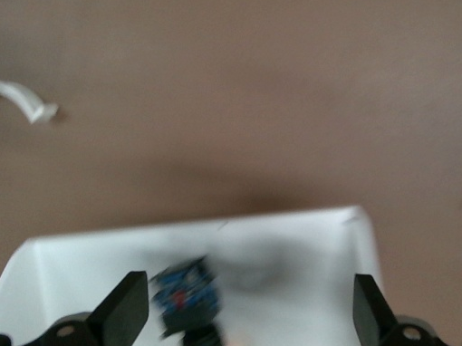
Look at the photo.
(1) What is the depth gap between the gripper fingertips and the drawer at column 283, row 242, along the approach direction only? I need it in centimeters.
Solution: ~10.2 cm
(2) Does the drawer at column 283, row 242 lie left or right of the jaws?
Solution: right
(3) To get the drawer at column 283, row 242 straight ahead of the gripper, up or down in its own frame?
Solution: down
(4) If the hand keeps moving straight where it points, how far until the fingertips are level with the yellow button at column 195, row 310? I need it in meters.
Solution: ~0.075 m
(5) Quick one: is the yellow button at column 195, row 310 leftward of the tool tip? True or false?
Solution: true
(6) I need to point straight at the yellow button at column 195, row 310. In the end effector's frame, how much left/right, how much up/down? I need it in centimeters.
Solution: left by 4.6 cm, down by 6.0 cm
